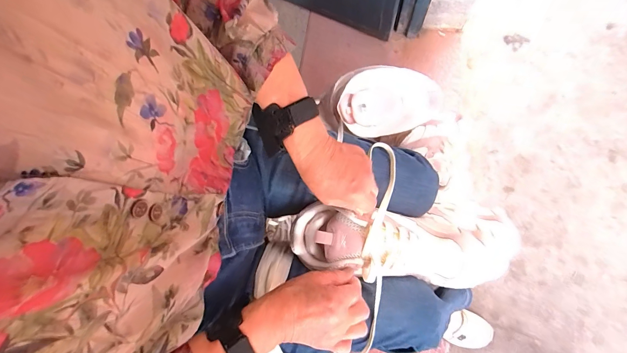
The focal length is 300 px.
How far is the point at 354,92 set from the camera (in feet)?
2.30

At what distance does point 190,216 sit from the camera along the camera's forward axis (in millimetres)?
233

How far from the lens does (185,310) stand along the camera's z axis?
0.885 ft

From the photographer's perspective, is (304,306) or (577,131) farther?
(577,131)

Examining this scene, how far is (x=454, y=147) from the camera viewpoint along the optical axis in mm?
653

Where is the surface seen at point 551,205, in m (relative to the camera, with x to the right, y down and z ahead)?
(0.673, 0.082, 0.861)

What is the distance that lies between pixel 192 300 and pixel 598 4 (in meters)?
1.47

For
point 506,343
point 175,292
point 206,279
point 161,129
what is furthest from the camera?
point 506,343

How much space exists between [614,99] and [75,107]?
1335 millimetres

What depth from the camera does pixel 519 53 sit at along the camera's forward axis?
98.7 centimetres

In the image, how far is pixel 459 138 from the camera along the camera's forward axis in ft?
2.24

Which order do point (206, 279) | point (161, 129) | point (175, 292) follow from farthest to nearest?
point (206, 279) → point (175, 292) → point (161, 129)

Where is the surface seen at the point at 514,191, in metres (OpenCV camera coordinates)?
(0.570, 0.044, 0.864)

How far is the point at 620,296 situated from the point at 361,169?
0.95 meters

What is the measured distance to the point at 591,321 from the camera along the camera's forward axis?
79.3 cm

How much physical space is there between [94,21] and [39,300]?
13.9 centimetres

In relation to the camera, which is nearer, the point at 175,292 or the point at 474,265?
the point at 175,292

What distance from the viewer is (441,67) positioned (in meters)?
0.96

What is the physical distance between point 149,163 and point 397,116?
23.72 inches

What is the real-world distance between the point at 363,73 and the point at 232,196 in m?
0.47

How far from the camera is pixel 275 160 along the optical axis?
433 mm

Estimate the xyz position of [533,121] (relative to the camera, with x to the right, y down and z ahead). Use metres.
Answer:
(0.669, -0.167, 0.928)

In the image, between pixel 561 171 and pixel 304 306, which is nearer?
pixel 304 306
